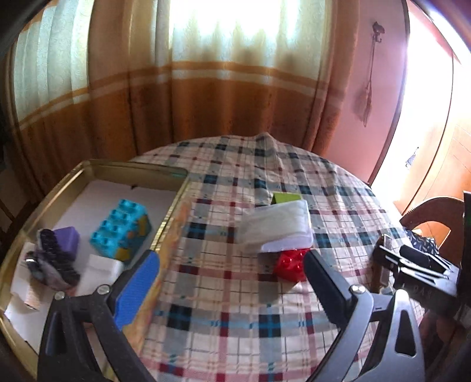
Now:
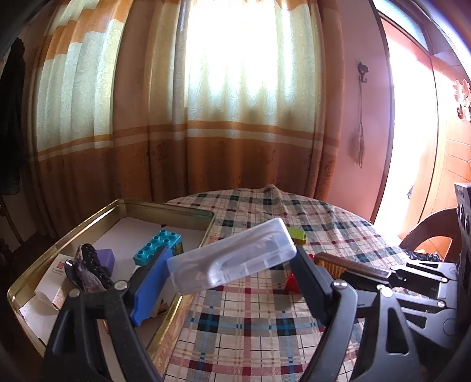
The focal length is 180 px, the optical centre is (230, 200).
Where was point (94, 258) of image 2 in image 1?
[52, 245]
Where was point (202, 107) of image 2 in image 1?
[188, 47]
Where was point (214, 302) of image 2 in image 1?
[186, 290]
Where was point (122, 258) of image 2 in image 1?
[86, 234]
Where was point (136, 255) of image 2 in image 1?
[92, 238]
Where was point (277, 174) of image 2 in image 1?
[273, 121]
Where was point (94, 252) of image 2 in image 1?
[52, 237]
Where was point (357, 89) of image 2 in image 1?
[369, 47]
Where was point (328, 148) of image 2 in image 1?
[332, 99]
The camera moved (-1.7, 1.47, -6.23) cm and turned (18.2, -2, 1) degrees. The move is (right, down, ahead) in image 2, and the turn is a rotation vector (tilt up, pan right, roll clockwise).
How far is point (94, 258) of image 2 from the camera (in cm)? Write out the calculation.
In image 1: (52, 245)
Lens distortion: too large to triangulate
Estimated depth ≈ 15.8 cm
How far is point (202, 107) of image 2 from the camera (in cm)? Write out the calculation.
In image 1: (188, 47)
Lens distortion: too large to triangulate
Estimated depth ≈ 61.7 cm
